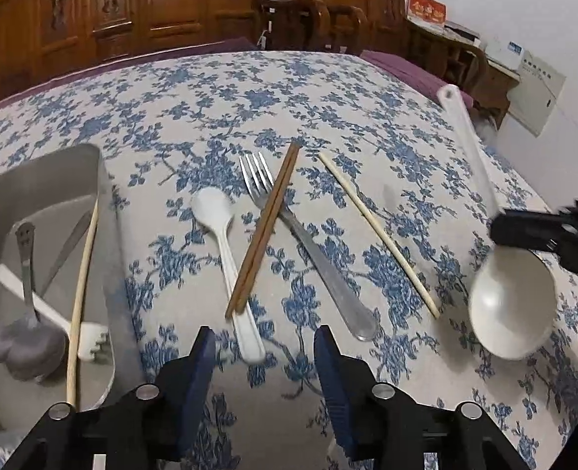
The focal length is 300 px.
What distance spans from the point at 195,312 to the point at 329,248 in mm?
106

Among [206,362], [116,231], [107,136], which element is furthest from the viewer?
[107,136]

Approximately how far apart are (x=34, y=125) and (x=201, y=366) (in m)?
0.479

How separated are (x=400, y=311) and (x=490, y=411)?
0.103 m

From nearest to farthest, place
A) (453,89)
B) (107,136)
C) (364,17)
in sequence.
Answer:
(453,89), (107,136), (364,17)

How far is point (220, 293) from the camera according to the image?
0.611 ft

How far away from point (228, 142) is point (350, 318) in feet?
0.701

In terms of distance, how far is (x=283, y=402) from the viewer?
0.477 feet

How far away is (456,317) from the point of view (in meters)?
0.197

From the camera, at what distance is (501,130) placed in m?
1.422

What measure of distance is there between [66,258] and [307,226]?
0.188m

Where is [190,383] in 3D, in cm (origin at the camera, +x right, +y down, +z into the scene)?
(-2.8, 4.3, 7.7)

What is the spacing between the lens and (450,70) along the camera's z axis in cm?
111.0

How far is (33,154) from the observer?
270mm

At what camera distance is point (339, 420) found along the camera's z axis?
7.4cm

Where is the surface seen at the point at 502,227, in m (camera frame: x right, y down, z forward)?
(0.118, -0.006, 0.137)

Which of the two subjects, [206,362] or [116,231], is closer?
[206,362]

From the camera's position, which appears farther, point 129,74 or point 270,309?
point 129,74

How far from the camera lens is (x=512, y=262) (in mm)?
140

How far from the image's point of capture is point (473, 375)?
6.54 inches

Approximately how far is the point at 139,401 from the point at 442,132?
50.7cm

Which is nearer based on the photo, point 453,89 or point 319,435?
point 319,435

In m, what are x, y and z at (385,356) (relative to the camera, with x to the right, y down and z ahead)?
(0.061, 0.074, 0.171)
